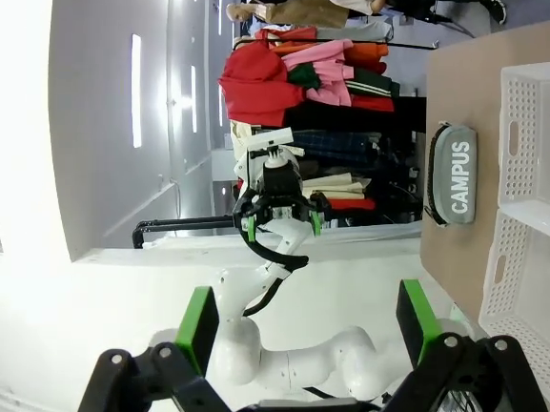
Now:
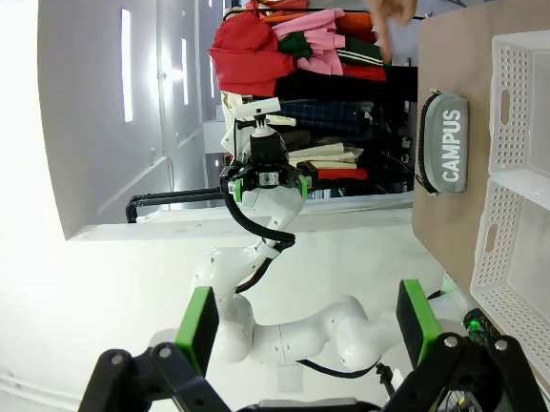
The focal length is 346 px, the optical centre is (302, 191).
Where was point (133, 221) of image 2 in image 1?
[140, 247]
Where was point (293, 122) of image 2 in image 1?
[301, 152]
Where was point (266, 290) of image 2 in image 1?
[274, 318]
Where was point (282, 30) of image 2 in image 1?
[291, 61]
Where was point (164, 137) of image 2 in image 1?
[172, 164]
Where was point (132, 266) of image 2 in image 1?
[137, 292]
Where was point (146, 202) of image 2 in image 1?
[153, 228]
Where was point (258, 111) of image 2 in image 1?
[271, 142]
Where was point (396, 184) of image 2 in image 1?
[403, 214]
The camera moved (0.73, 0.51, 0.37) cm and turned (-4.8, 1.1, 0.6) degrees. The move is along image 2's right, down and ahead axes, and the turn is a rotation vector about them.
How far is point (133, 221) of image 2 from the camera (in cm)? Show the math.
Same point in image 1: (140, 247)
Lens distortion: too large to triangulate
Estimated depth: about 210.0 cm
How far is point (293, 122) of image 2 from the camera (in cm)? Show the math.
Same point in image 1: (301, 152)
Lens distortion: small
Corrected for the turn = (301, 152) rotated by (4.8, -1.1, -0.6) degrees = (294, 122)
Shift in x = 294 - 293 = 1 px, too small to triangulate
Estimated depth: about 179.7 cm
